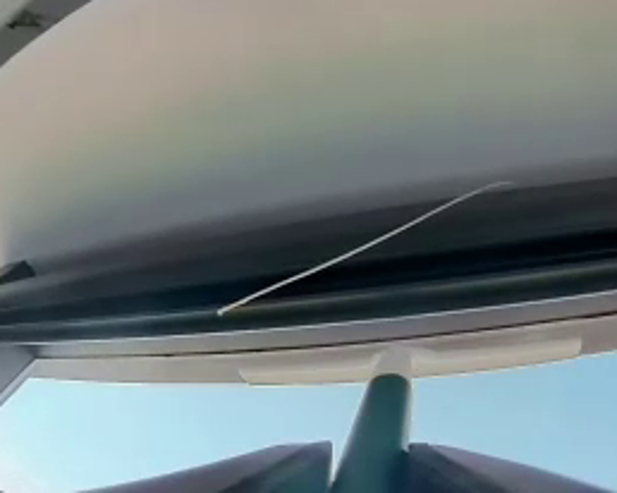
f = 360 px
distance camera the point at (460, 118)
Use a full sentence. The point at (460, 118) lies at roughly 27.9 cm from the camera.
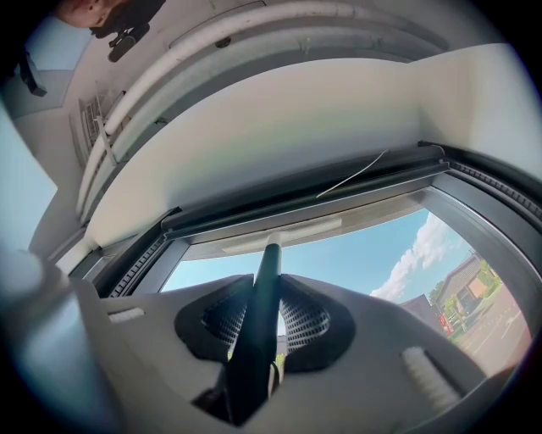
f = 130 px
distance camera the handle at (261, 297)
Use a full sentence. The handle at (261, 297) lies at roughly 9.4 cm from the camera.
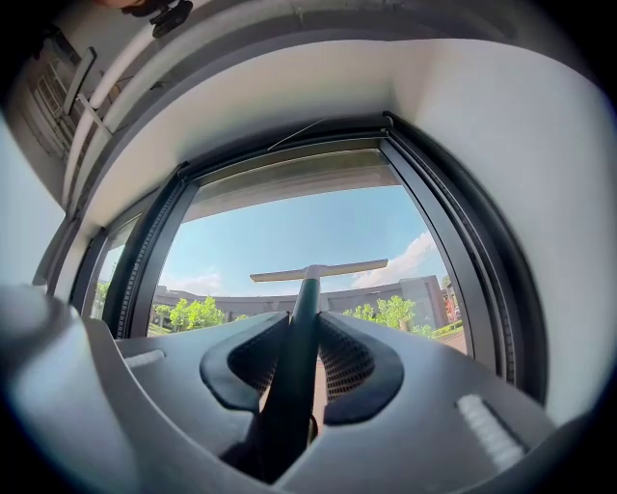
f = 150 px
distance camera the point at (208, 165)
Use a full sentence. The point at (208, 165) lies at roughly 44.4 cm from the camera.
